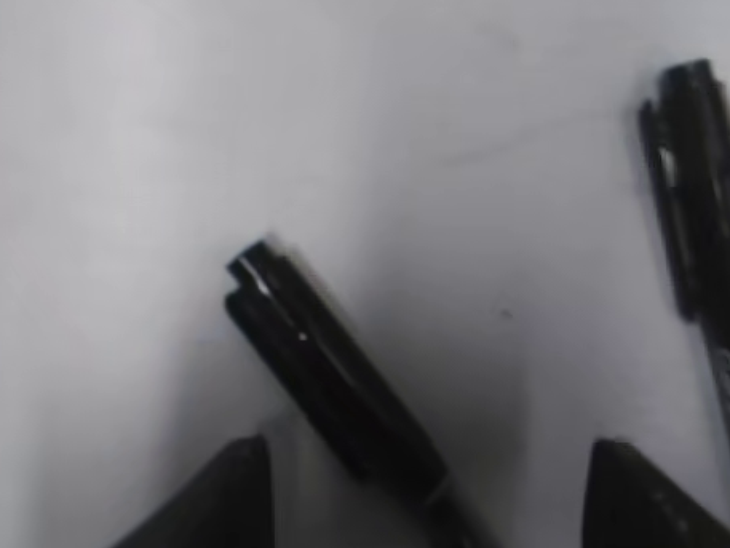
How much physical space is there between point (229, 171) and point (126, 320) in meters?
0.030

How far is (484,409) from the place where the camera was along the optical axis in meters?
0.140

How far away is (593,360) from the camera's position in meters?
0.140

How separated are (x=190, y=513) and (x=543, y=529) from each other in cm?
7.5

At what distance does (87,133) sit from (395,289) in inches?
2.21

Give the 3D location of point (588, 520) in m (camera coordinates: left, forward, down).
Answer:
(-0.033, 0.114, 0.036)

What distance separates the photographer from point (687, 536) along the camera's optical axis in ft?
0.281

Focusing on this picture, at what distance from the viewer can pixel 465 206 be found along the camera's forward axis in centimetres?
13.5

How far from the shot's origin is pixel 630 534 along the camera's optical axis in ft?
0.314

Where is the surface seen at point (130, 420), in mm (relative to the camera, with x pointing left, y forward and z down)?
(40, 136, 25)

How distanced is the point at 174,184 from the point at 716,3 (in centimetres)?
9.7

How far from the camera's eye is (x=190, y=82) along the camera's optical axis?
0.130 metres

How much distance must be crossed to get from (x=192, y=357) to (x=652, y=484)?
0.252ft

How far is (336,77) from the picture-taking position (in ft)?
0.431

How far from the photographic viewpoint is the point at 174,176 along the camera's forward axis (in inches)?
5.18

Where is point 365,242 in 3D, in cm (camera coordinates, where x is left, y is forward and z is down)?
(0.0, 13.5, -0.5)

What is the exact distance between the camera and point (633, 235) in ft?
0.453

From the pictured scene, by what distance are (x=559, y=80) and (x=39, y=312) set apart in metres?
0.095
